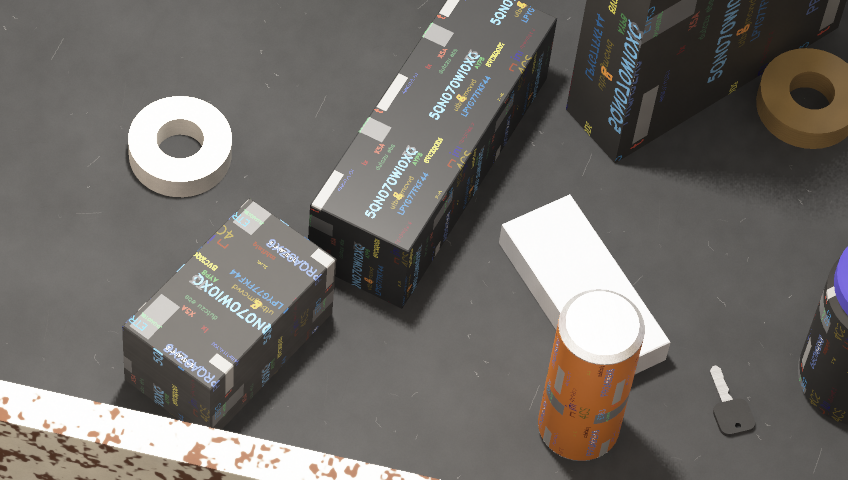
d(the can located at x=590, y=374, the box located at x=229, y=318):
0.8 feet
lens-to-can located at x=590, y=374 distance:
5.8 feet
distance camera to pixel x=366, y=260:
6.2 feet
